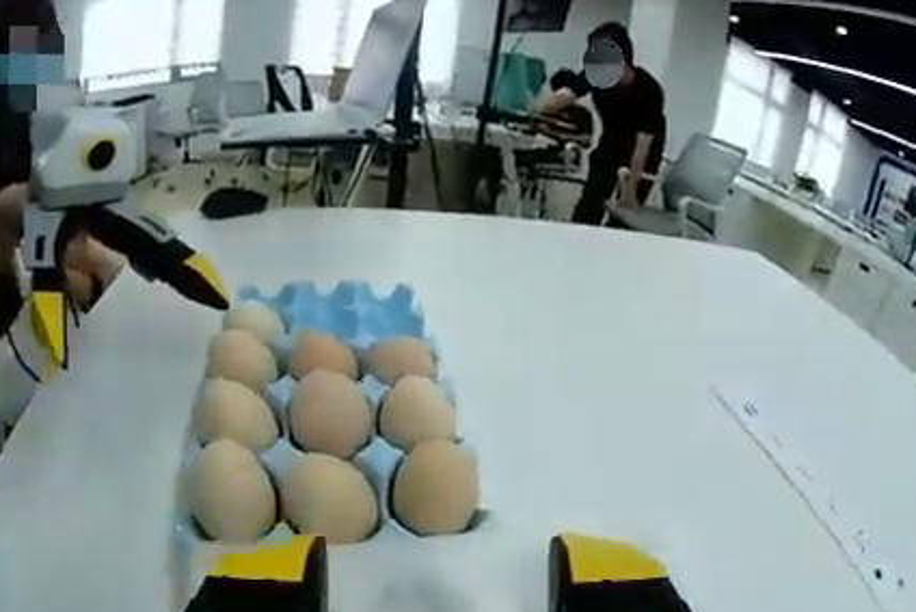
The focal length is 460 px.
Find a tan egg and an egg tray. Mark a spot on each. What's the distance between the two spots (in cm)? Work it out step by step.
Tan egg: at (437, 479), depth ≈ 20.0 cm
Egg tray: at (351, 312), depth ≈ 32.9 cm
Gap in the image plane ≈ 10.1 cm
Depth gap = 32.9 − 20.0 = 12.9 cm
Total distance = √(gap in the image plane² + depth gap²) = √(10.1² + 12.9²) = 16.4 cm
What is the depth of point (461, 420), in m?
0.30
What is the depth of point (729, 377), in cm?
39.5
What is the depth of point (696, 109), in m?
3.51
